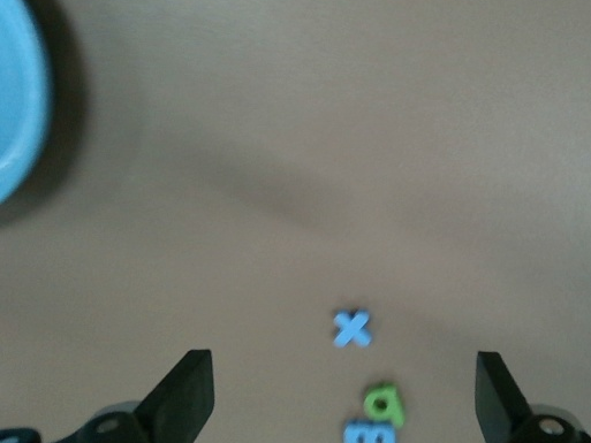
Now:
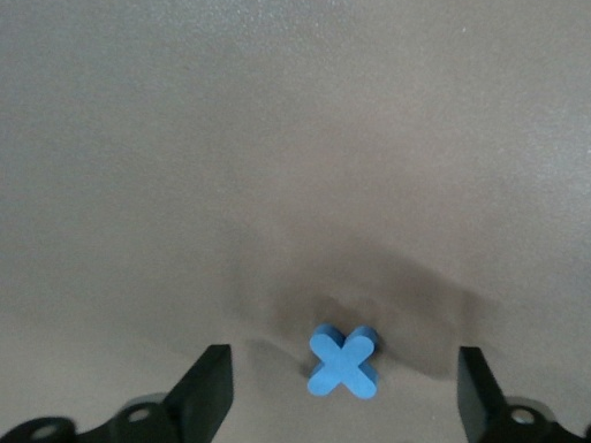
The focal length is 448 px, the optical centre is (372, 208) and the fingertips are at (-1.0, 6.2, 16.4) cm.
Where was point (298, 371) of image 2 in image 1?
[325, 336]
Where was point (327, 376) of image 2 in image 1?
[342, 336]
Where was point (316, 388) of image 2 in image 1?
[338, 343]
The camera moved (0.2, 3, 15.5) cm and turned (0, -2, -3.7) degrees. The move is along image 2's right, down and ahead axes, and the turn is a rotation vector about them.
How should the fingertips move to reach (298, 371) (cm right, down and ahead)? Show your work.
Same point in image 1: (325, 336)
Lens distortion: small
With the camera's turn undone = (325, 336) rotated by (0, 2, 3.7) degrees = (333, 333)
Parallax in y = 333 − 371 = -38 px
Pixels from centre = 333 − 208 = 125 px
Depth = (focal length × move down − pixels from centre × move ahead) ÷ parallax = (448 × 3 − 125 × 15.5) ÷ (-38) = (1344 − 1937.5) ÷ (-38) = -593.5 ÷ (-38) = 15.6 cm
Right of the camera = (x − centre x) × depth ÷ focal length = (298 − 372) × 15.6 ÷ 448 = -2.6 cm
Down from the camera = (y − centre y) × depth ÷ focal length = (371 − 208) × 15.6 ÷ 448 = 5.7 cm
Offset = (right, down, depth) − fingertips = (-2.6, 5.7, 15.6) − (-1.0, 6.2, 16.4) = (-1.6, -0.5, -0.8) cm
Would closing now pinch that exact spot? yes
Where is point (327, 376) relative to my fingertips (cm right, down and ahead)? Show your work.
Same point in image 1: (342, 336)
Lens distortion: small
With the camera's turn undone = (342, 336) rotated by (0, 2, 3.7) degrees = (349, 334)
Parallax in y = 334 − 376 = -42 px
Pixels from centre = 334 − 208 = 126 px
Depth = (focal length × move down − pixels from centre × move ahead) ÷ parallax = (448 × 3 − 126 × 15.5) ÷ (-42) = (1344 − 1953) ÷ (-42) = -609 ÷ (-42) = 14.5 cm
Right of the camera = (x − centre x) × depth ÷ focal length = (327 − 372) × 14.5 ÷ 448 = -1.5 cm
Down from the camera = (y − centre y) × depth ÷ focal length = (376 − 208) × 14.5 ÷ 448 = 5.4 cm
Offset = (right, down, depth) − fingertips = (-1.5, 5.4, 14.5) − (-1.0, 6.2, 16.4) = (-0.5, -0.8, -1.9) cm
Would closing now pinch that exact spot? yes
